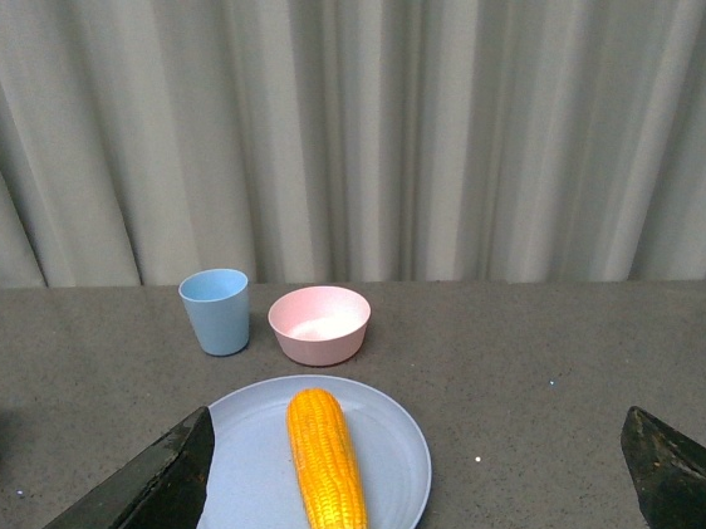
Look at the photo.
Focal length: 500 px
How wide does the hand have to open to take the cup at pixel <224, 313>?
About 69 mm across.
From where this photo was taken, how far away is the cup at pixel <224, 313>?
I'd say 556 mm.
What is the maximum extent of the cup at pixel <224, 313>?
I'd say 105 mm.
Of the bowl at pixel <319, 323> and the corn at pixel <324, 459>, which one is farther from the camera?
The bowl sits farther back.
